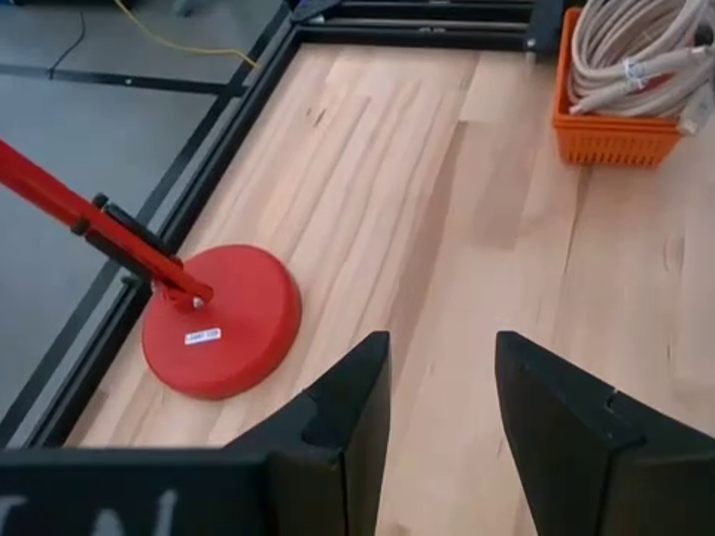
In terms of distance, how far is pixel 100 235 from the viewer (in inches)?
13.49

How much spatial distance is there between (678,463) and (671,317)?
385 mm

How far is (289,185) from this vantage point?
54.1cm

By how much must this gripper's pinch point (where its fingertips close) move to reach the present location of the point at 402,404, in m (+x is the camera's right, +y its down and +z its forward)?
(0.017, 0.090, 0.278)

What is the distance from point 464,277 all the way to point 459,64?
0.292 meters

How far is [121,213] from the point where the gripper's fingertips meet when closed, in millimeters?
314

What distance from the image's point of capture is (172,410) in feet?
1.441

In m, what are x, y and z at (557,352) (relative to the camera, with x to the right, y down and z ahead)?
(0.161, 0.068, 0.373)

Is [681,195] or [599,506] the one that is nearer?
[599,506]

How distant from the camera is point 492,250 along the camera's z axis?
0.434 meters

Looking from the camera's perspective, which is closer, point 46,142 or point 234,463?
point 234,463

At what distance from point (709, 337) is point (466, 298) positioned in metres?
0.191

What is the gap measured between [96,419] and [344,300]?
24.8 centimetres

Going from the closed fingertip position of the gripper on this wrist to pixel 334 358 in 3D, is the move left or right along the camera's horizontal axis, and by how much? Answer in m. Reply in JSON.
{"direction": "left", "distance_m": 0.040}

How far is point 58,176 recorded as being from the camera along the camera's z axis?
215.1 cm

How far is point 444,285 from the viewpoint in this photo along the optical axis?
42.9 cm

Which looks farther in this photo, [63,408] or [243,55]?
[243,55]

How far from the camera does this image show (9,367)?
5.500ft

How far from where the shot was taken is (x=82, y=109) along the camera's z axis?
2.369 metres

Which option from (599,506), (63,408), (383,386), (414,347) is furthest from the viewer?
(63,408)

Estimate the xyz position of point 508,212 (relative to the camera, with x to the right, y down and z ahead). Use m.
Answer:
(0.145, -0.053, 0.450)

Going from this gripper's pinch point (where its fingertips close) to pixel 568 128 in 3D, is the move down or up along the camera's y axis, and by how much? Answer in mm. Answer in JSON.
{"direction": "up", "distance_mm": 143}

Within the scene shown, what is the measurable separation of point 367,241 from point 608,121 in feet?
0.787

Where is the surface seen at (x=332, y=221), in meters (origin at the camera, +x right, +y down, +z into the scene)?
(-0.024, -0.048, 0.499)

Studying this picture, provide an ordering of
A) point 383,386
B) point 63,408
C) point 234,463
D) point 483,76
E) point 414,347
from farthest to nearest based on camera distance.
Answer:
1. point 483,76
2. point 63,408
3. point 414,347
4. point 383,386
5. point 234,463

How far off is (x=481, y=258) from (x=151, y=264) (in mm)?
273

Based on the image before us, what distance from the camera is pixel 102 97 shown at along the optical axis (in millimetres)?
2384
